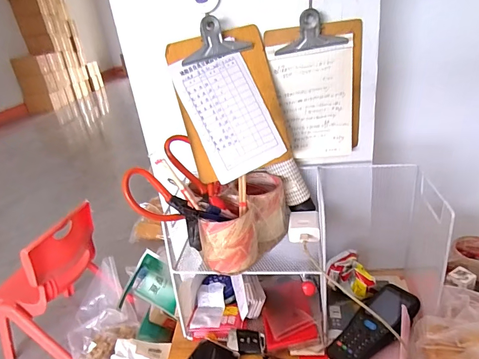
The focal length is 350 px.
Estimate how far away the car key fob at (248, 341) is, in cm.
58.0
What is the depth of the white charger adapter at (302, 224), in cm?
58.7
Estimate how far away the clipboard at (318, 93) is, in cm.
55.4
